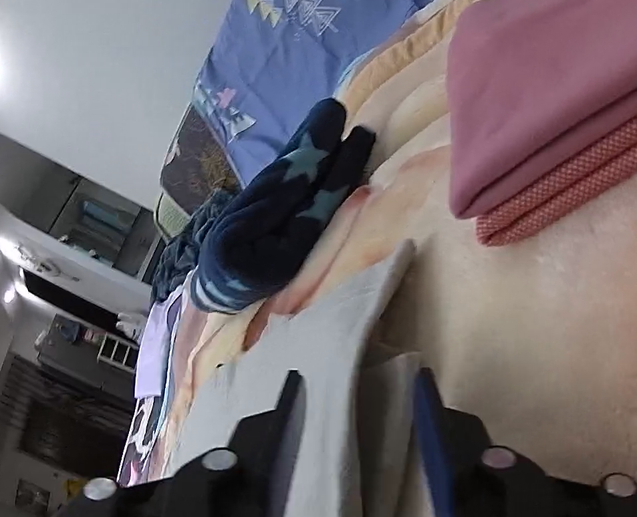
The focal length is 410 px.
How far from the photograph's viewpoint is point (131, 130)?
160.3 cm

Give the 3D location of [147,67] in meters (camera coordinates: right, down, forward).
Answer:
(-0.634, -0.692, 1.285)

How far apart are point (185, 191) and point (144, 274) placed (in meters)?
2.077

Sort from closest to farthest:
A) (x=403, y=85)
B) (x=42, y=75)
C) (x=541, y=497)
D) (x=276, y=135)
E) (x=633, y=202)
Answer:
(x=541, y=497) < (x=633, y=202) < (x=403, y=85) < (x=276, y=135) < (x=42, y=75)

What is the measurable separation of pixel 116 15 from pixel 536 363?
1.536m

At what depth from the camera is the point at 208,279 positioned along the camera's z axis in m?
0.428

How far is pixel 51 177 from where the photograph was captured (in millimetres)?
3328

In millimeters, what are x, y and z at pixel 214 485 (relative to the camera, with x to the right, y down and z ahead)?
(-22, 45, 72)

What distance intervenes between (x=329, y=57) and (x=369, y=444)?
0.934 m

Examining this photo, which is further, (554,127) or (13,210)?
(13,210)

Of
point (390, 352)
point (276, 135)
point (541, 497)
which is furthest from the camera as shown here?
point (276, 135)

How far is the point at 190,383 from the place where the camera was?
1.868ft

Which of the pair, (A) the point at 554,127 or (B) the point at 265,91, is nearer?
(A) the point at 554,127

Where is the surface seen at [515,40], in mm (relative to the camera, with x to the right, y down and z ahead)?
(81, -95, 144)

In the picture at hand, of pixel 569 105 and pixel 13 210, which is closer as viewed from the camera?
pixel 569 105

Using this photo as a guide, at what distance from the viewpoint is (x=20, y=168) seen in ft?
8.700

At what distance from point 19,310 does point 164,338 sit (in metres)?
4.206

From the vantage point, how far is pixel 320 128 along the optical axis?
379 mm

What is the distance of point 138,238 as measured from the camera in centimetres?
387.6

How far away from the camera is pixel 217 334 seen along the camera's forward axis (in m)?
0.516

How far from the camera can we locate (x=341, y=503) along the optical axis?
0.116 m

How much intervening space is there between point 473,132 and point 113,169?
2095 mm

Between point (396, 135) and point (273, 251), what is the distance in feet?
0.502
